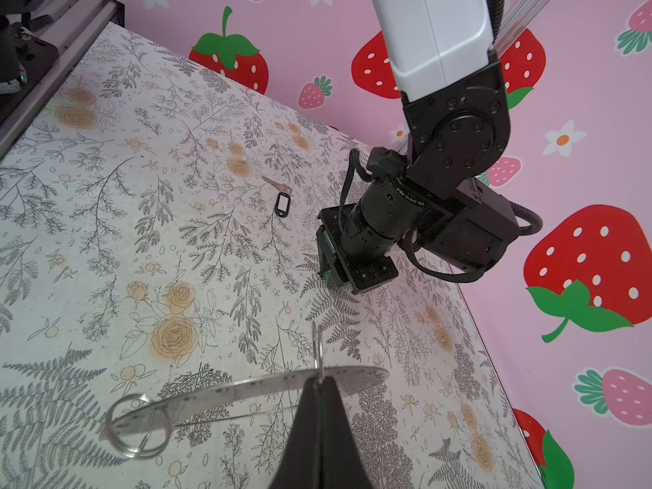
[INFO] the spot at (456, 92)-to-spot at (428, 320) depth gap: 31.2 centimeters
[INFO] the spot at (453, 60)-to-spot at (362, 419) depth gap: 16.6 centimeters
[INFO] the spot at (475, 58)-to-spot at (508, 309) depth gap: 38.2 centimeters
